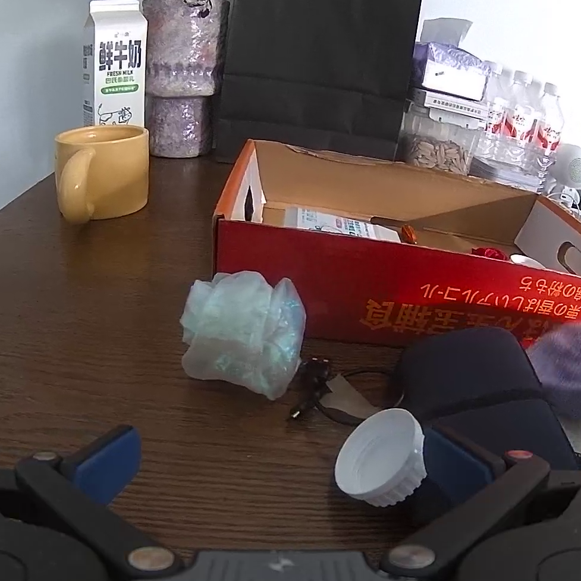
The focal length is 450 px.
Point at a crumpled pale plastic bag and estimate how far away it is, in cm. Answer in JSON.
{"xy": [244, 333], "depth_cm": 19.1}
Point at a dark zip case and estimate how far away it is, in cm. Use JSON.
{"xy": [476, 381], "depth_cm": 19.0}
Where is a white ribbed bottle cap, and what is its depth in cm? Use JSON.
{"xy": [381, 458], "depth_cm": 16.0}
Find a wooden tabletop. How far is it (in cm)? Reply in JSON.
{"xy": [18, 339], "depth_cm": 23.3}
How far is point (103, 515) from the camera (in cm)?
6.9
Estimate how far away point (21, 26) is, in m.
0.542
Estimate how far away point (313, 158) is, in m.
0.416
